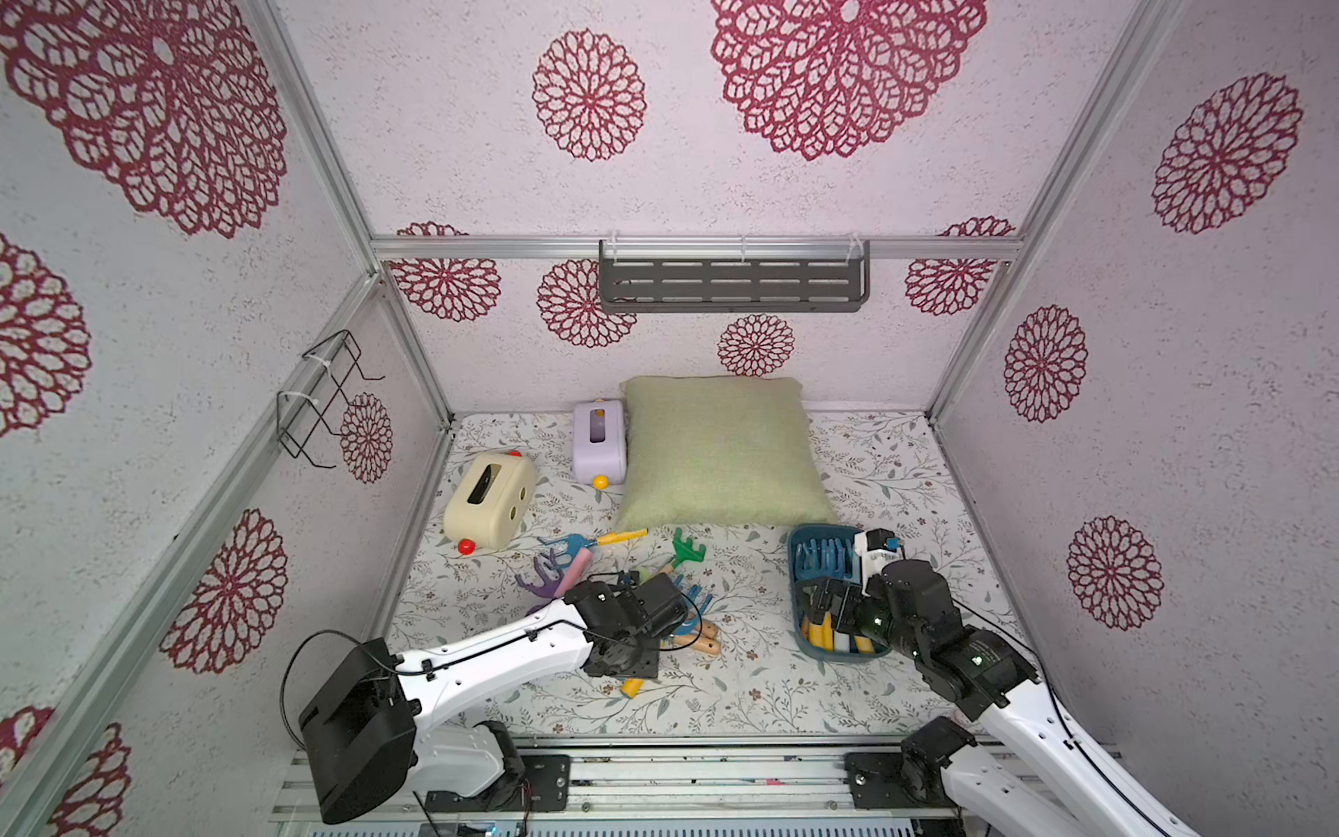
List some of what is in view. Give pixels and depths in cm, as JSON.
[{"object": "cream tissue box", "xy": [491, 503], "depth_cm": 95.9}, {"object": "lilac tissue box", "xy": [600, 423], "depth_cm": 108.5}, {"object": "green pillow", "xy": [708, 450], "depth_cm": 99.2}, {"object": "metal base rail", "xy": [769, 786], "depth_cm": 76.7}]
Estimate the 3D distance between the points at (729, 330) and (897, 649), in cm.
72.8
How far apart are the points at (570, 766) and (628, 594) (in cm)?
34.0
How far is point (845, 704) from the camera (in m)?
0.83
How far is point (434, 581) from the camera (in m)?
0.97
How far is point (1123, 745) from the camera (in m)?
0.78
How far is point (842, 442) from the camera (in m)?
1.19
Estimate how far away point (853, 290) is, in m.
0.95
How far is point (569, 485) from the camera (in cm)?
110.7
